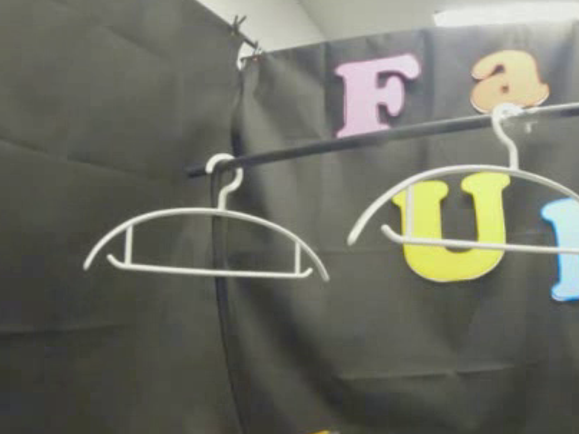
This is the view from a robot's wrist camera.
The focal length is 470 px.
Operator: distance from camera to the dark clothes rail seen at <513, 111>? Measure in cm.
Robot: 51.9 cm.
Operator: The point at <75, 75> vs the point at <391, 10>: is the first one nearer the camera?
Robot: Yep.
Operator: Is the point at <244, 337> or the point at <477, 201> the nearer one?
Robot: The point at <477, 201>.
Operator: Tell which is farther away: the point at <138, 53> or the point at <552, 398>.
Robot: The point at <138, 53>.
